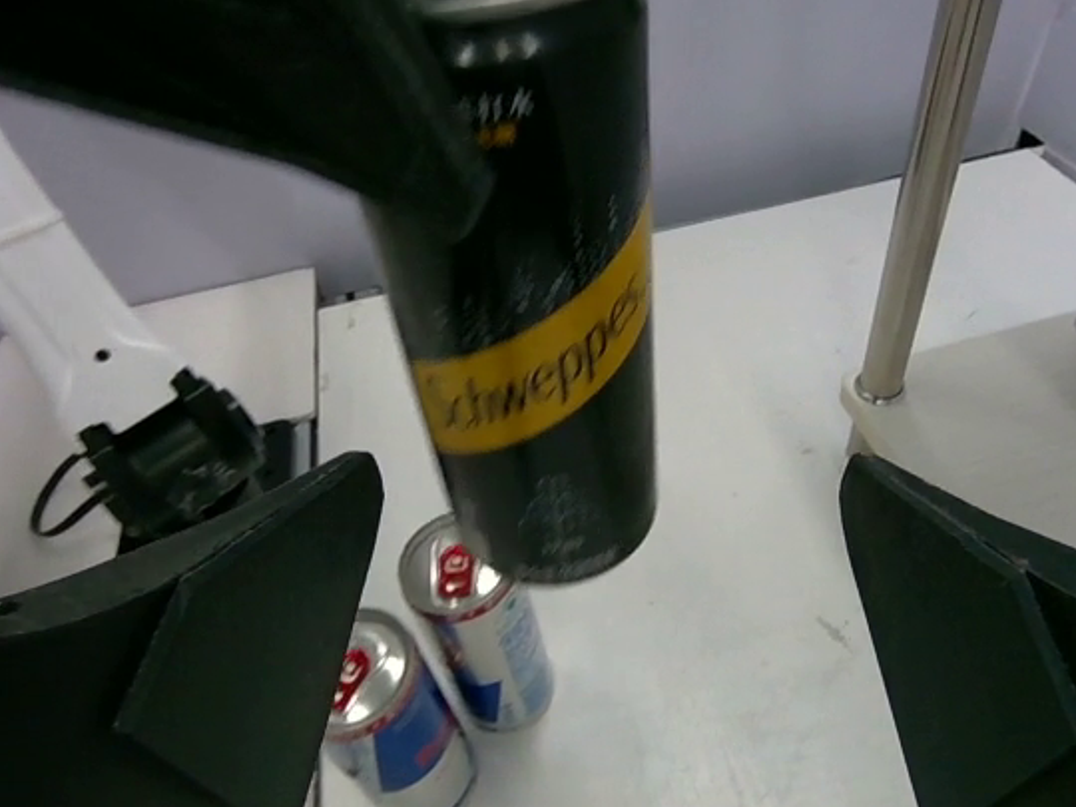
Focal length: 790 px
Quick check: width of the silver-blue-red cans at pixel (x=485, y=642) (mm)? 44 millimeters
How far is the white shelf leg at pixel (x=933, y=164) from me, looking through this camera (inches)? 14.2 inches
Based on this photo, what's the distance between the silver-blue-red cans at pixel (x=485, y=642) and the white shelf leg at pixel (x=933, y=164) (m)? 0.295 meters
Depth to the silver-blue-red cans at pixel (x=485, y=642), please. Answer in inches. 13.4 inches
